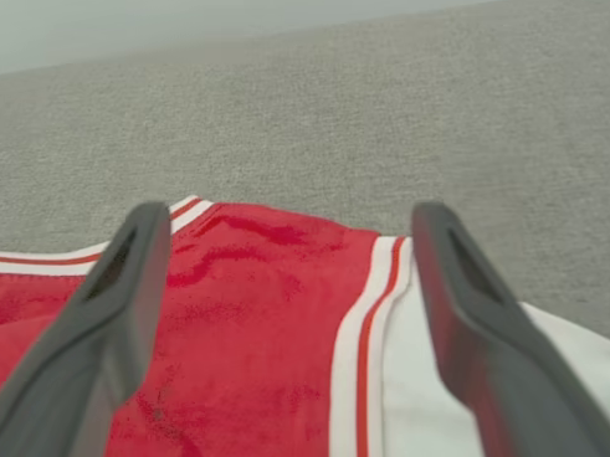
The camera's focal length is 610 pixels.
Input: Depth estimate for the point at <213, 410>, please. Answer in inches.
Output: 8.1 inches
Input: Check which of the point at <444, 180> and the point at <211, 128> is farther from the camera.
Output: the point at <211, 128>
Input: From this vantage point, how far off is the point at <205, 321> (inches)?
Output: 9.0 inches
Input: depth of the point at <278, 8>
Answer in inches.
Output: 23.6 inches
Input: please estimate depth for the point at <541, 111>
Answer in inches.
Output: 11.9 inches
